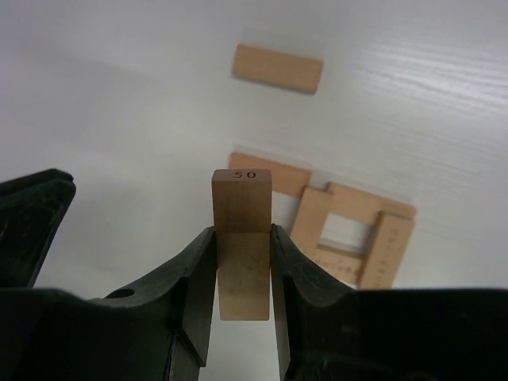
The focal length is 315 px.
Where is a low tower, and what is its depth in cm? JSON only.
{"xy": [349, 226], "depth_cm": 28.7}
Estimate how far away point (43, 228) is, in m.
0.174
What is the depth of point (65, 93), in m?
0.329
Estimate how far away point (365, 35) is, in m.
0.253
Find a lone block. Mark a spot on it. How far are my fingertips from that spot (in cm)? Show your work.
Where the fingertips would meet: at (244, 233), depth ≈ 14.9 cm
Lone block: at (278, 69), depth ≈ 26.2 cm
Ahead = object depth - fingertip depth = 26.2 - 14.9 = 11.3 cm
Right of the fingertips ≈ 2.4 cm
Down from the fingertips ≈ -12.2 cm
Distance = √(ahead² + right² + down²) = √(11.3² + 2.4² + (-12.2)²) = 16.8 cm
